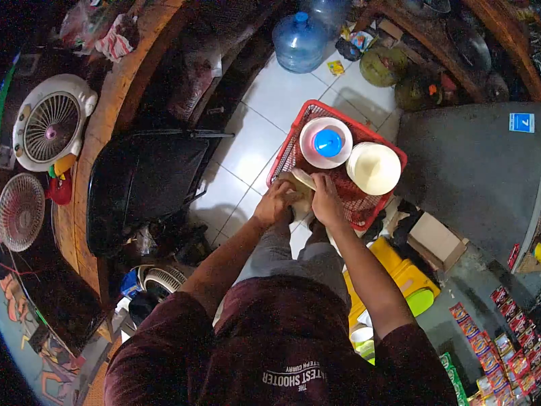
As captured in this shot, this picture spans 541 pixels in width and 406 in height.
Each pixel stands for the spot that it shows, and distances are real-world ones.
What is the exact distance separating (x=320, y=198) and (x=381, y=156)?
0.23 m

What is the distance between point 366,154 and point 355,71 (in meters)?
0.87

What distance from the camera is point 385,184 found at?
53.6 centimetres

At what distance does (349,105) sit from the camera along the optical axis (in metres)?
1.12

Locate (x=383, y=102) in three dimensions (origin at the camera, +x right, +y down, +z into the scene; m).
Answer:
(0.683, -0.641, 1.052)

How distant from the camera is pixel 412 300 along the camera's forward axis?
93.4 centimetres

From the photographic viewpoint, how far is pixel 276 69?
1.09 m

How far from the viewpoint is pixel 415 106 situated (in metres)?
0.92

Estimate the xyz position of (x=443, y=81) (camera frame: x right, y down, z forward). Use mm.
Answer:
(933, -709, 704)

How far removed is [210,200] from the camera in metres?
1.42

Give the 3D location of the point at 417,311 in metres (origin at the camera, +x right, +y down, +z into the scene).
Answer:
(0.923, 0.702, 0.948)

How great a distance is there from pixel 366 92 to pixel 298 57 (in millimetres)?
490

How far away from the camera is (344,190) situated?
0.75 metres

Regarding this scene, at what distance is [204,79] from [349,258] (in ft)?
2.60

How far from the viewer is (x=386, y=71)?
854 mm

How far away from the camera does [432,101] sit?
2.692ft
